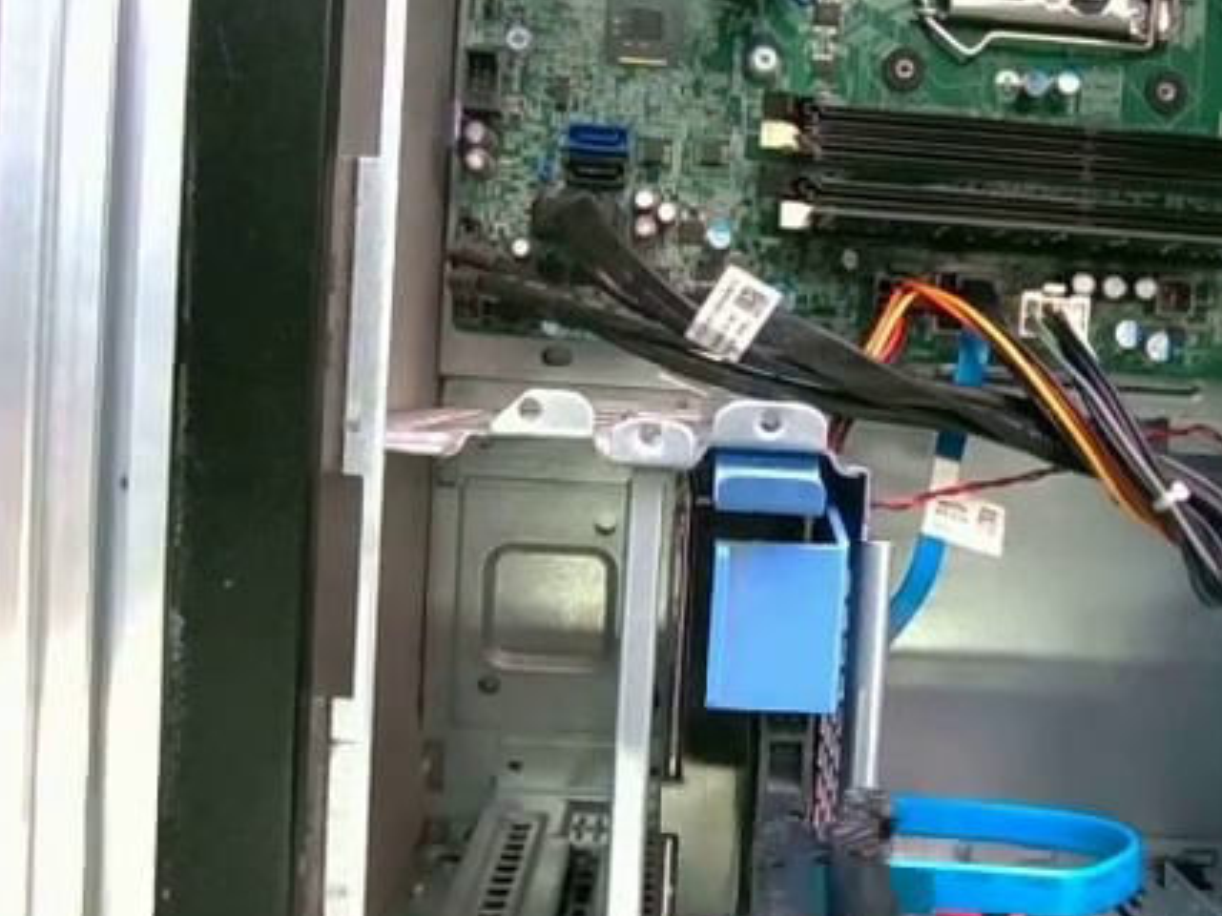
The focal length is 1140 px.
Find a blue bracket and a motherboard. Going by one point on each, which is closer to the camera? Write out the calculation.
Blue bracket: at (782, 593), depth ≈ 17.3 cm
Motherboard: at (965, 7), depth ≈ 30.7 cm
Depths: 17.3 < 30.7
Closer to the camera: blue bracket
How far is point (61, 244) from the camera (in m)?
0.317
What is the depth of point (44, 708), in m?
0.322
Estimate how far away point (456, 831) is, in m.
0.320
